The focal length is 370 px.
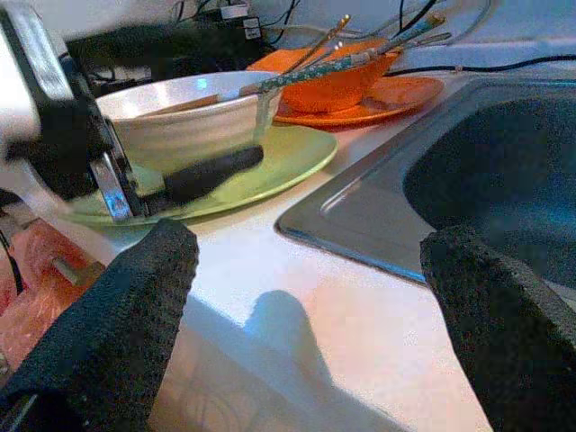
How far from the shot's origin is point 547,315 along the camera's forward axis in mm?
61

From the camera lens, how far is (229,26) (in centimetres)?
66.1

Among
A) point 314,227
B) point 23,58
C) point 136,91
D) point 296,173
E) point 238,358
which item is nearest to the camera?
point 23,58

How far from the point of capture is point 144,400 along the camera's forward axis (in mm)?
70

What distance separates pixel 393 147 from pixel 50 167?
0.25 m

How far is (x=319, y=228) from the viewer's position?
0.21 m

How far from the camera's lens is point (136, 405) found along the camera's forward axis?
0.07 m

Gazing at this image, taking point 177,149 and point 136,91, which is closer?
point 177,149

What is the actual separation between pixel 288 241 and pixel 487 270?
0.458ft

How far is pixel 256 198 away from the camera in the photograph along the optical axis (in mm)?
233

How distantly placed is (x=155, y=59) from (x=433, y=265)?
0.17 m

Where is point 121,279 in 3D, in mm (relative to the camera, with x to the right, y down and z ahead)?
(-32, 13, 69)

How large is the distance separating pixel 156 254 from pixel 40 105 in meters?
0.09

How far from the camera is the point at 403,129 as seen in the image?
13.93 inches

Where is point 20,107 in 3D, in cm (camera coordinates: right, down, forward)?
(-9.2, -3.6, 12.4)

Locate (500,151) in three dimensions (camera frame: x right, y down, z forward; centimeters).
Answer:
(24.0, -6.7, 40.8)

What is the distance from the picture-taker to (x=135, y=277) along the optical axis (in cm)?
7.0

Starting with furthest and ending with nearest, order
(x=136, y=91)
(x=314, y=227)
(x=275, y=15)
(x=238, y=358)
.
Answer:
(x=275, y=15) > (x=136, y=91) > (x=314, y=227) > (x=238, y=358)

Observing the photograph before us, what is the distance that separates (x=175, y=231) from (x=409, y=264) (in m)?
0.12

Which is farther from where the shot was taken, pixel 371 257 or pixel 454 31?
pixel 454 31

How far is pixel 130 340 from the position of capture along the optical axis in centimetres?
6.4

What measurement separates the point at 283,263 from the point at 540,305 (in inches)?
5.36

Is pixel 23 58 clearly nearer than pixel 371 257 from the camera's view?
Yes
